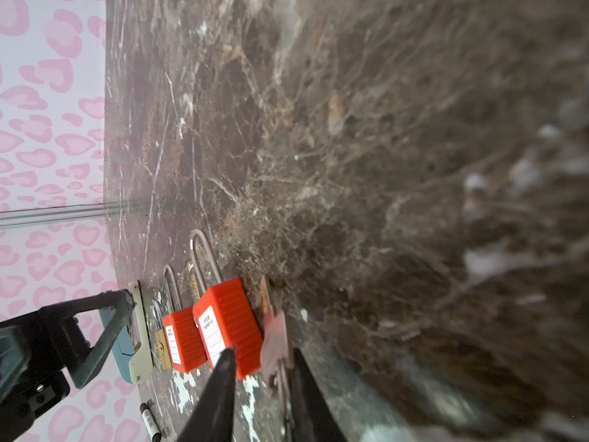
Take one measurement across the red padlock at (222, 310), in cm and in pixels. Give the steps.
Physical span ≈ 10.2 cm
Opposite edges: (196, 229), (244, 377)
Apparent span = √((244 − 196)² + (377 − 229)²) = 156 px
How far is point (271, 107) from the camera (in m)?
0.11
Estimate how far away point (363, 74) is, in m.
0.07
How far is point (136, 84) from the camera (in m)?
0.28
